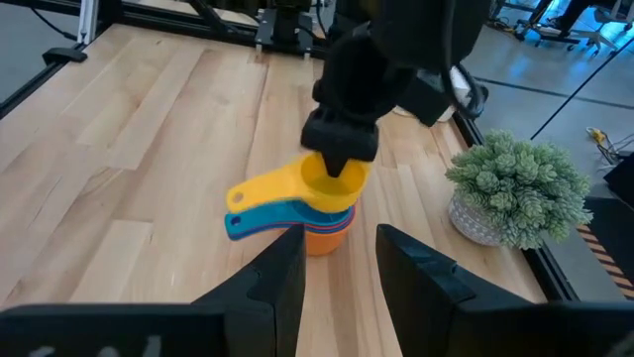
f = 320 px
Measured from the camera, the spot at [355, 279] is 36.5 centimeters away.
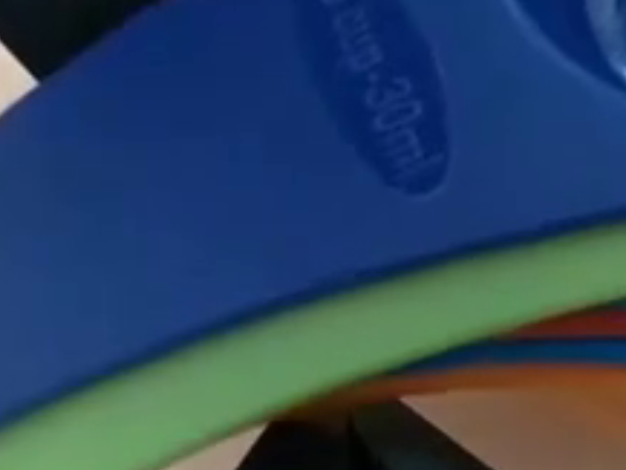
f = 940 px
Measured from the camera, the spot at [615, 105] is 6.9 centimeters away.
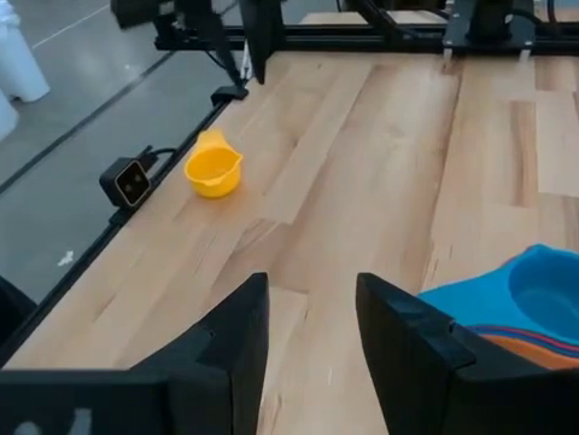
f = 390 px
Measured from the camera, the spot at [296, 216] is 42.9 centimeters away.
